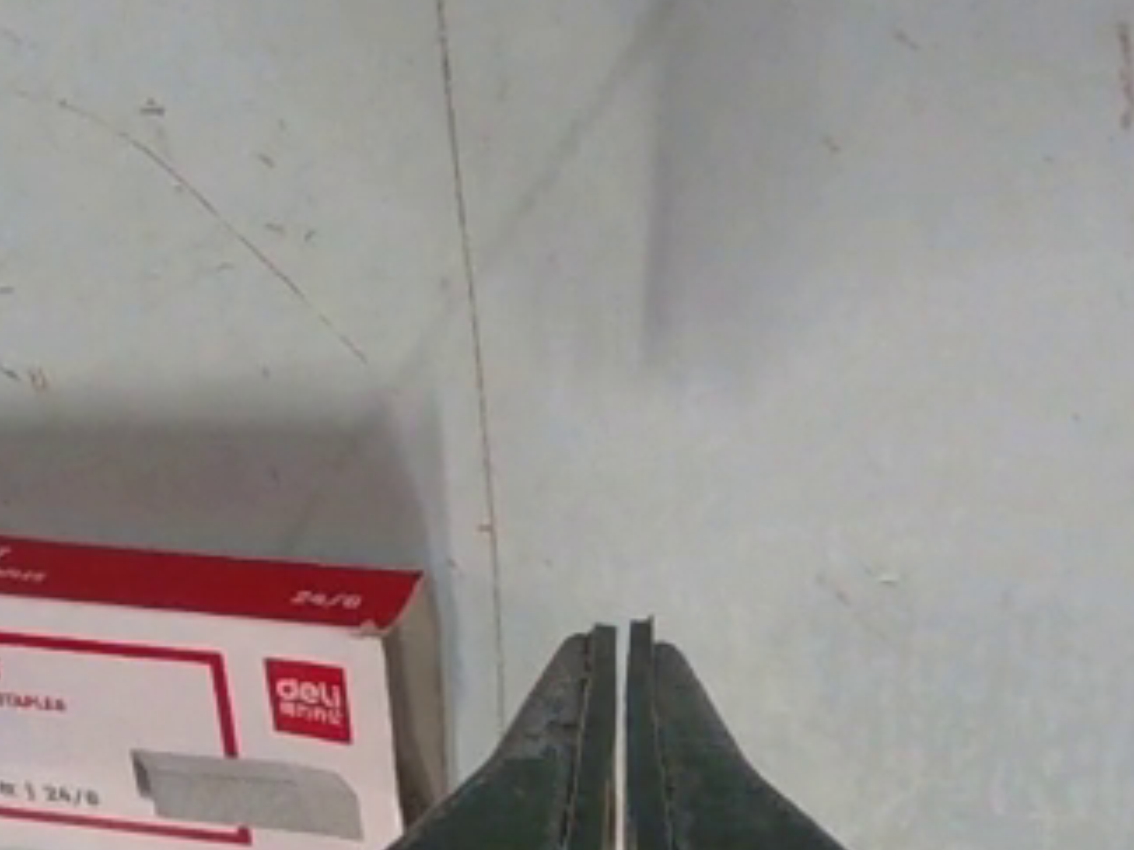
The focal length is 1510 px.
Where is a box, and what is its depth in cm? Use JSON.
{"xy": [47, 694], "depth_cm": 17.7}
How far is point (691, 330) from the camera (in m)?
0.162
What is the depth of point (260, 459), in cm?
17.8
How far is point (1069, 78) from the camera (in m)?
0.145
